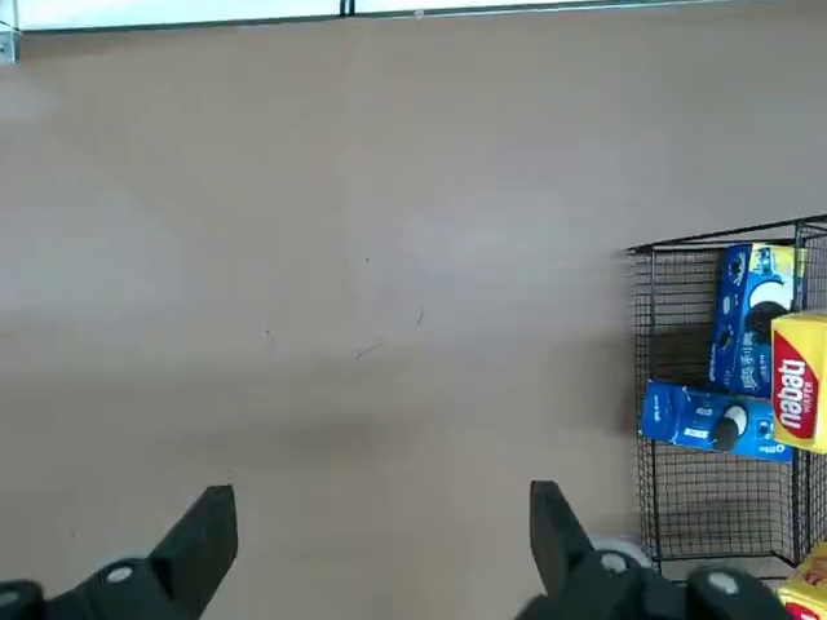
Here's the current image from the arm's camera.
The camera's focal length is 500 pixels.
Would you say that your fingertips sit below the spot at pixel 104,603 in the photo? no
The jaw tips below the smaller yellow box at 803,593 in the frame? no
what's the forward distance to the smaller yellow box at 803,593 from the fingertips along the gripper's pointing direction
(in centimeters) 19.2 centimeters
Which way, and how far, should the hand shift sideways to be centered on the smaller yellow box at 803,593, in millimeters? 291 millimeters to the right
